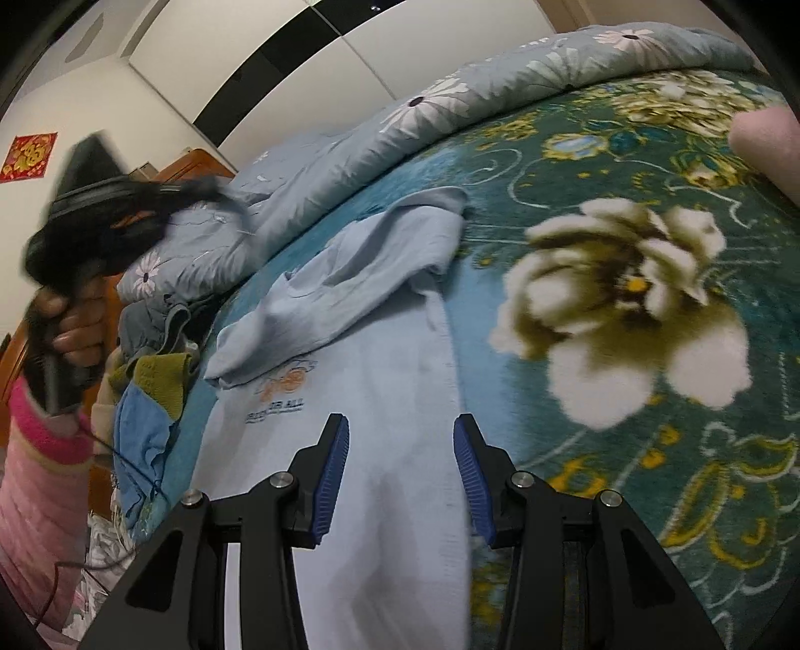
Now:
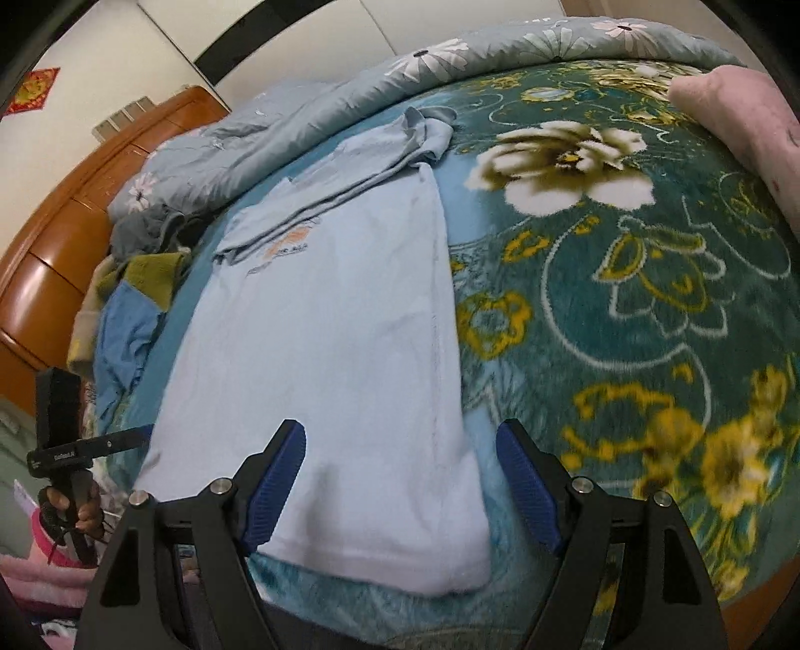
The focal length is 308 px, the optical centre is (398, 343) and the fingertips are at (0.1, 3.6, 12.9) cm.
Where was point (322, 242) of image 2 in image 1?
[319, 404]
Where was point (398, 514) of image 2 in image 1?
out of view
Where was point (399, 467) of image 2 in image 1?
out of view
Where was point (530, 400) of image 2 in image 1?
out of view
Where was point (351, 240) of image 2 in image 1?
[354, 415]
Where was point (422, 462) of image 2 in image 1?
out of view
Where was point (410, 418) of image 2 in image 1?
out of view
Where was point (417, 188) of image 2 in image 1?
[426, 342]
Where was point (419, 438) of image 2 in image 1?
out of view
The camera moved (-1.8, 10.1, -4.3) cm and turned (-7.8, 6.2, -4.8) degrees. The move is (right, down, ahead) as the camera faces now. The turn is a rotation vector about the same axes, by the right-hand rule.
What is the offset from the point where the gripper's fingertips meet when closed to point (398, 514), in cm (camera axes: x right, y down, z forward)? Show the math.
In image 1: out of view, so can't triangulate
Depth ≈ 11.2 cm
Right of the camera ≈ 0.0 cm
Down from the camera ≈ 7.0 cm
Offset = (right, down, depth) − fingertips = (0.0, 7.0, 11.2) − (0.1, 3.6, 12.9) = (-0.1, 3.4, -1.7) cm
Would the fingertips close on that exact spot? no
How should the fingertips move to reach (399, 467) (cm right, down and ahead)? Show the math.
In image 1: out of view, so can't triangulate
Depth ≈ 12.3 cm
Right of the camera ≈ 0.0 cm
Down from the camera ≈ 5.2 cm
Offset = (right, down, depth) − fingertips = (0.0, 5.2, 12.3) − (0.1, 3.6, 12.9) = (-0.1, 1.6, -0.6) cm
Would the fingertips close on that exact spot? maybe
